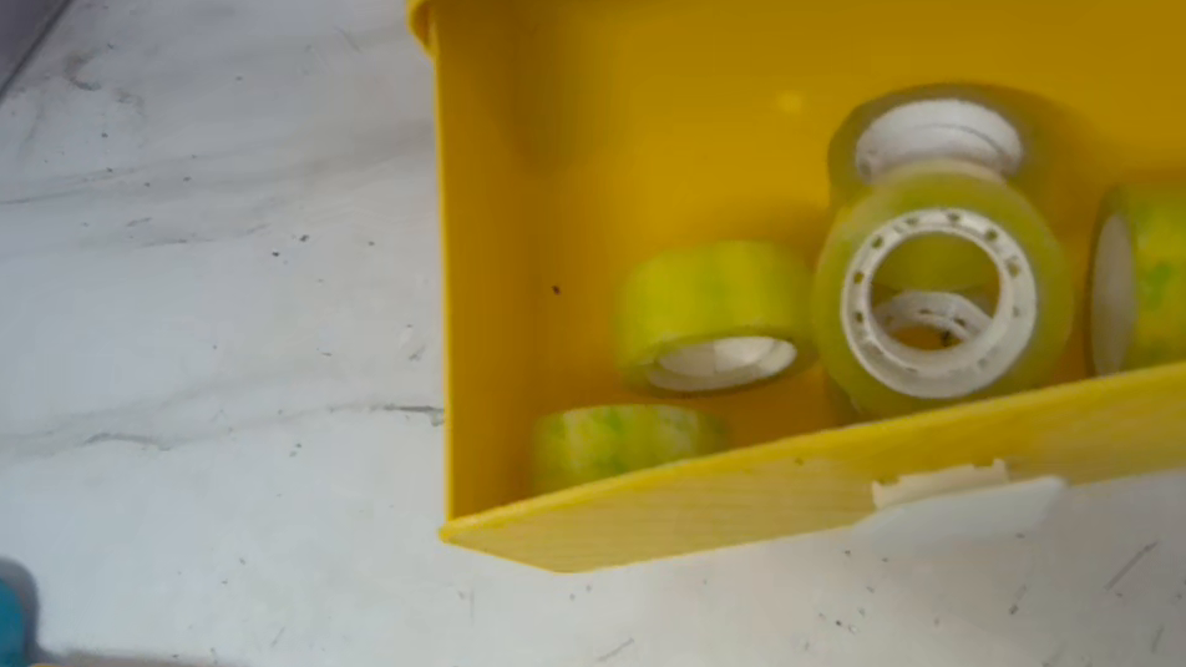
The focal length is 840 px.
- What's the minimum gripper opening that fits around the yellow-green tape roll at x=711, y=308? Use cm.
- Around 4.1 centimeters, I'd say.
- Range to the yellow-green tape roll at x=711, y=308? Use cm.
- 17.5 centimeters from the camera.
